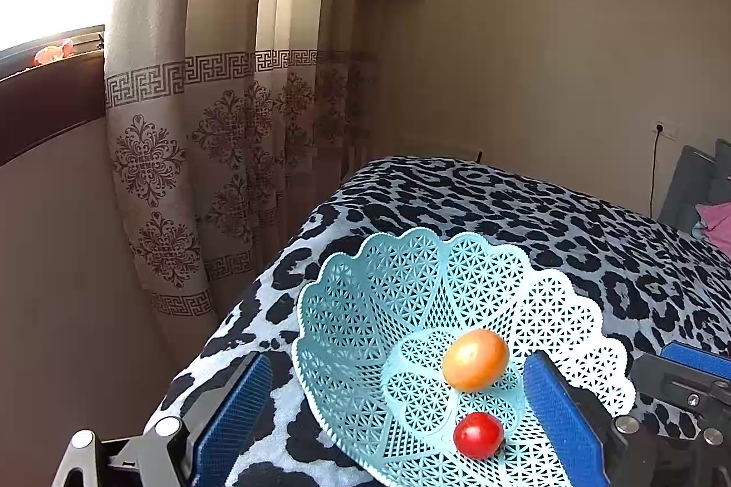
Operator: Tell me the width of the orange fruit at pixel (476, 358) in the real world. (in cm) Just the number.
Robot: 4.4
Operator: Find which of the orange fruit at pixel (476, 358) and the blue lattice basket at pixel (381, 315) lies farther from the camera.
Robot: blue lattice basket
